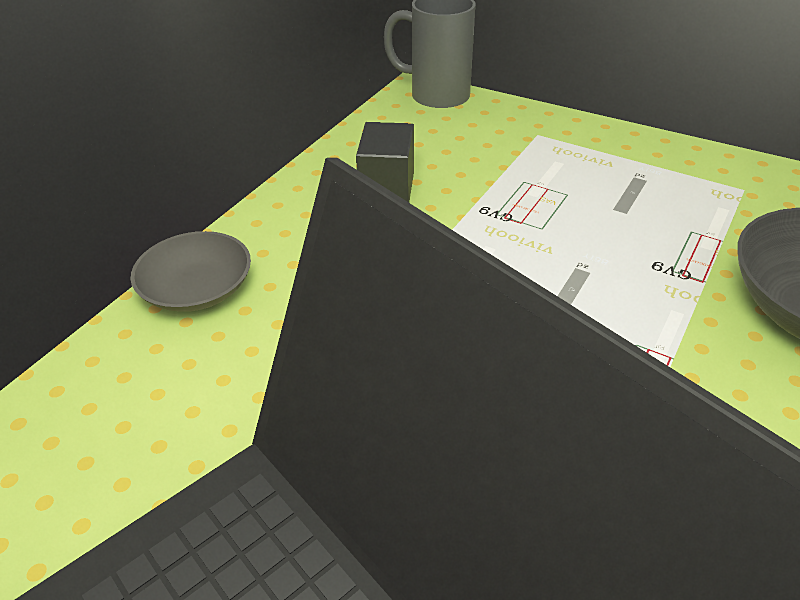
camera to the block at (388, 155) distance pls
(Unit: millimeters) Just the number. 601
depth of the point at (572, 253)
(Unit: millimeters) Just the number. 586
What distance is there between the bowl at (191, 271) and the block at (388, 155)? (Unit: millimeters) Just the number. 195
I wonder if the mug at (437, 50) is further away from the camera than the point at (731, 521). Yes
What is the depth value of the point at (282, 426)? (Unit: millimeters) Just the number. 408
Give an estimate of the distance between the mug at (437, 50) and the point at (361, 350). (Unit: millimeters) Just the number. 488
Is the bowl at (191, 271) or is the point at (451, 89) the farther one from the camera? point at (451, 89)
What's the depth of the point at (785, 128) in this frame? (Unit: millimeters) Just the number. 2619
